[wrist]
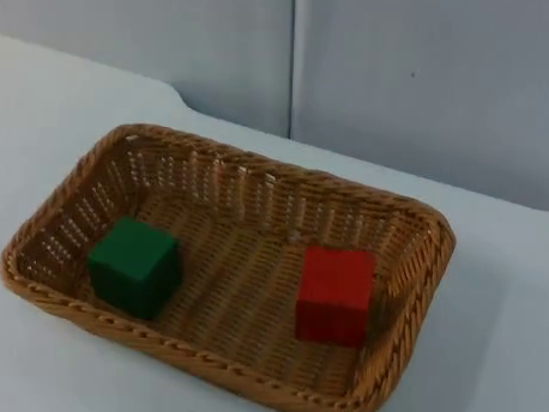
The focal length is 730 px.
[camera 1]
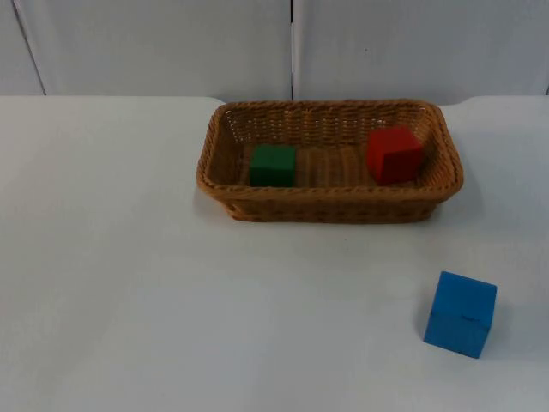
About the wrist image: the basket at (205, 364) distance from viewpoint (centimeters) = 46
